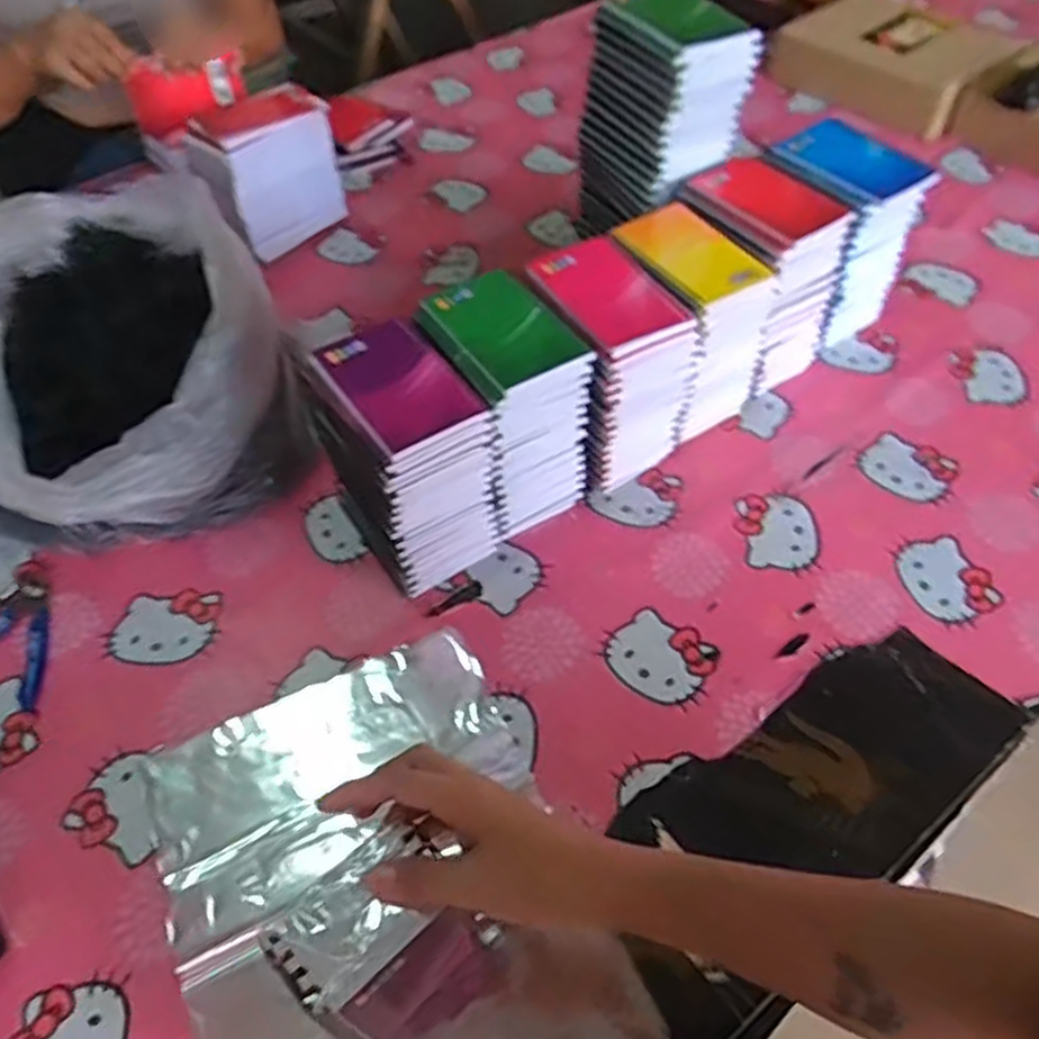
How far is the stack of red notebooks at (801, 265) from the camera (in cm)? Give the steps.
Edge pixels: (728, 160), (806, 369)
Real span: about 21.9 cm
Apparent span = sqrt((806 - 728)^2 + (369 - 160)^2) = 223 px
Focal length: about 820 px
Depth = focal length * real span / apparent span = 820 * 21.9 / 223 = 80.5 cm
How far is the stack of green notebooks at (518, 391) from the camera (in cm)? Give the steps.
Edge pixels: (482, 274), (573, 505)
Real span: about 21.1 cm
Apparent span = sqrt((573 - 482)^2 + (505 - 274)^2) = 248 px
Depth = focal length * real span / apparent span = 820 * 21.1 / 248 = 69.8 cm
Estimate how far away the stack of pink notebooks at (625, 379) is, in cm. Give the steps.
Edge pixels: (589, 239), (658, 464)
Real span: about 20.8 cm
Apparent span = sqrt((658 - 589)^2 + (464 - 239)^2) = 235 px
Depth = focal length * real span / apparent span = 820 * 20.8 / 235 = 72.6 cm
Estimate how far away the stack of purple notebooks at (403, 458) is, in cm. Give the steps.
Edge pixels: (366, 328), (465, 570)
Real span: about 21.1 cm
Apparent span = sqrt((465 - 366)^2 + (570 - 328)^2) = 261 px
Depth = focal length * real span / apparent span = 820 * 21.1 / 261 = 66.3 cm
